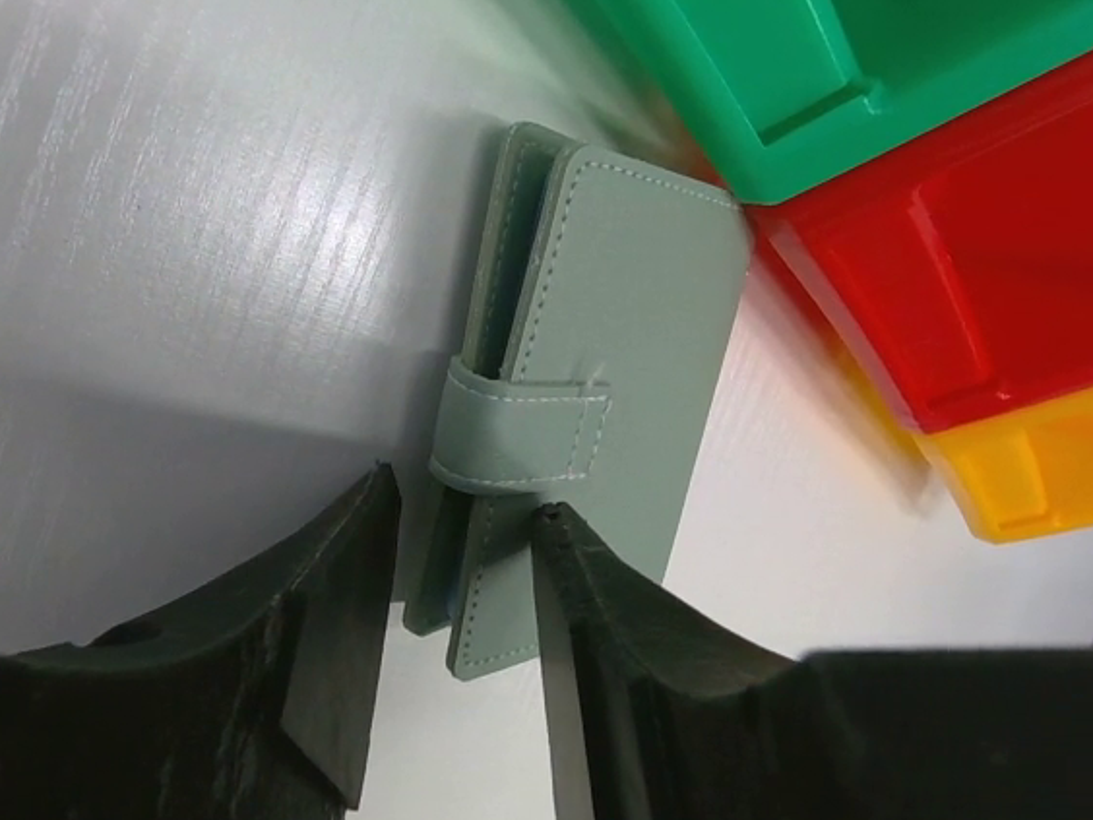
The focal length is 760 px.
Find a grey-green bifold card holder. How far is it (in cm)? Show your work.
Location: (580, 386)
Endpoints: (506, 665), (636, 162)
Span in the image = √((636 − 506)² + (665 − 162)²) = 520 px
True span ≈ 10.3 cm
Distance from the camera = focal length × true span ÷ span in the image = 760 × 10.3 ÷ 520 = 15.1 cm
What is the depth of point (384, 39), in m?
0.125
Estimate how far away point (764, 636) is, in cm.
27.5
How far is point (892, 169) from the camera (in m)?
0.142
